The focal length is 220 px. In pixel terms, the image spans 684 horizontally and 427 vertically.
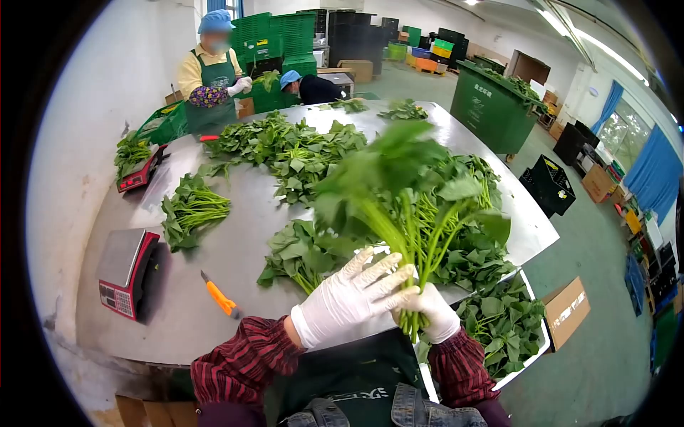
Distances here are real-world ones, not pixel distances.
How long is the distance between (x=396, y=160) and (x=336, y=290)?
0.664ft

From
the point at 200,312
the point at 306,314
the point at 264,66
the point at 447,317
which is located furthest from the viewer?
the point at 264,66

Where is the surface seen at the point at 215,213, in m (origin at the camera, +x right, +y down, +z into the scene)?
(-0.495, -0.040, 0.624)

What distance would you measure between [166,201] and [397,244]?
70.9 cm

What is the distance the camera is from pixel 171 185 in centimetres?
78.7

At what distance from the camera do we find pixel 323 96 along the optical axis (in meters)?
1.835

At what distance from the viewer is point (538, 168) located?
6.008ft

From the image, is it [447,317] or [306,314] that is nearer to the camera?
[306,314]

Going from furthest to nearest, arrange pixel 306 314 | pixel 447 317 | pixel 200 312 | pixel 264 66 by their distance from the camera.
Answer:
pixel 264 66
pixel 200 312
pixel 447 317
pixel 306 314

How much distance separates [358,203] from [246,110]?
8.083 ft

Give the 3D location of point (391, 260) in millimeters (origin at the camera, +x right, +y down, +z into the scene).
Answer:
(36, 44, 262)

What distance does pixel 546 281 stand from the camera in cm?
151.6

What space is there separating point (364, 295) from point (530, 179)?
2.843m

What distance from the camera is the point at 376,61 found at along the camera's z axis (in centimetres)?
335.8

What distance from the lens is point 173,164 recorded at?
83.7 cm

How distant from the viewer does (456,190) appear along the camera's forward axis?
349mm

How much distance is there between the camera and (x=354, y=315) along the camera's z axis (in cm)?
24.5

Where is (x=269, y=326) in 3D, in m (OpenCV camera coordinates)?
(-0.129, 0.144, 0.265)

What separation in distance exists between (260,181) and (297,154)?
174 millimetres

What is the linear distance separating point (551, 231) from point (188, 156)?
1906mm

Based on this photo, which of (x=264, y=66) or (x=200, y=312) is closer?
(x=200, y=312)

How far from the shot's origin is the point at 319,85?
1.775 meters
